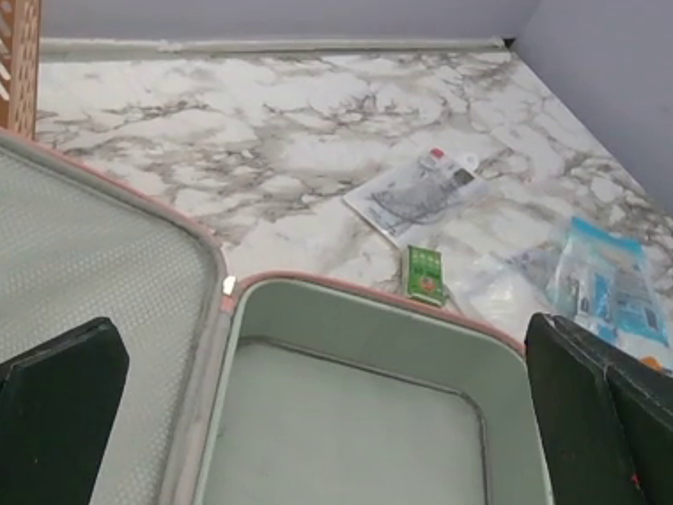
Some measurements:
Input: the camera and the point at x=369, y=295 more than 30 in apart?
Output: no
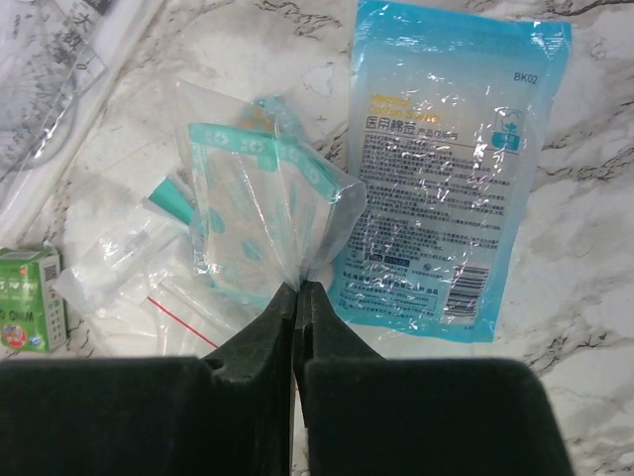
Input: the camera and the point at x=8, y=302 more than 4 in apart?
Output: yes
